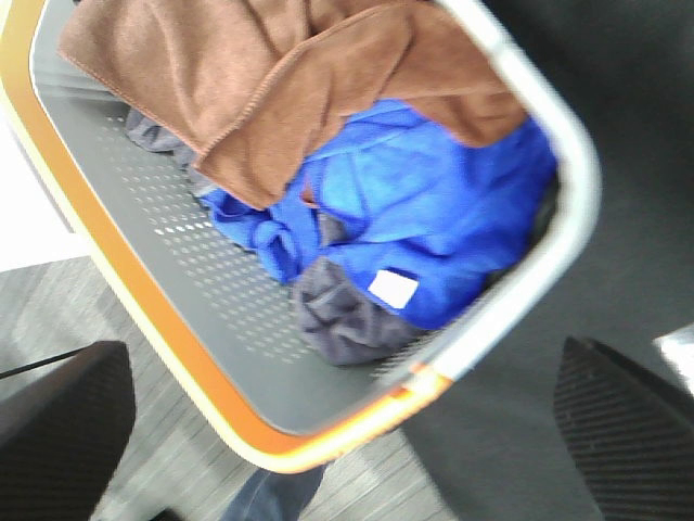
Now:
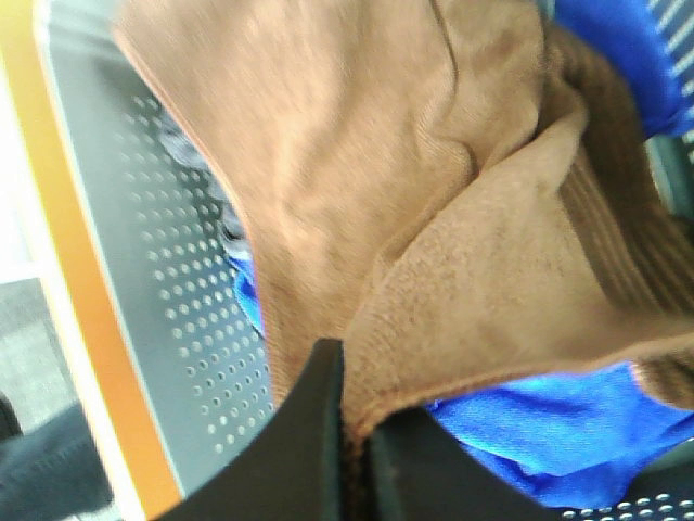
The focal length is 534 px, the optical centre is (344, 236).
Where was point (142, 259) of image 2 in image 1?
[131, 202]
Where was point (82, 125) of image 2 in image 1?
[72, 134]
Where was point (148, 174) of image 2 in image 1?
[126, 157]
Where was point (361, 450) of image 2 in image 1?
on the gripper
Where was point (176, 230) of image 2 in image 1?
[154, 186]
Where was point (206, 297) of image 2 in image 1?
[188, 223]
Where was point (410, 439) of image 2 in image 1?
on the gripper
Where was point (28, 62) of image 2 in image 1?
[29, 106]
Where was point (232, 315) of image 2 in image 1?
[214, 234]
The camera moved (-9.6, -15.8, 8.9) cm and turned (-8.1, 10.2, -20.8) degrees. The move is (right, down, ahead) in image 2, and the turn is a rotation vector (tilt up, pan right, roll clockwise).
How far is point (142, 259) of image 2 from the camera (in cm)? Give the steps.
Match in image 1: (131, 202)
Lens distortion: small
With the camera's turn undone = (131, 202) rotated by (8.1, -10.2, 20.8) degrees = (49, 18)
Shift in y = 18 − 259 = -241 px
Pixels from centre = 18 − 236 = -218 px
Depth = (focal length × move down − pixels from centre × move ahead) ÷ shift = (534 × (-15.8) − (-218) × 8.9) ÷ (-241) = (-8437.2 − (-1940.2)) ÷ (-241) = -6497 ÷ (-241) = 27.0 cm
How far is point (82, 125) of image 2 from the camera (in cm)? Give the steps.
Match in image 1: (72, 134)
Lens distortion: small
With the camera's turn undone = (72, 134) rotated by (8.1, -10.2, 20.8) degrees = (2, -88)
Shift in y = -88 − 125 = -213 px
Pixels from centre = -88 − 236 = -324 px
Depth = (focal length × move down − pixels from centre × move ahead) ÷ shift = (534 × (-15.8) − (-324) × 8.9) ÷ (-213) = (-8437.2 − (-2883.6)) ÷ (-213) = -5553.6 ÷ (-213) = 26.1 cm
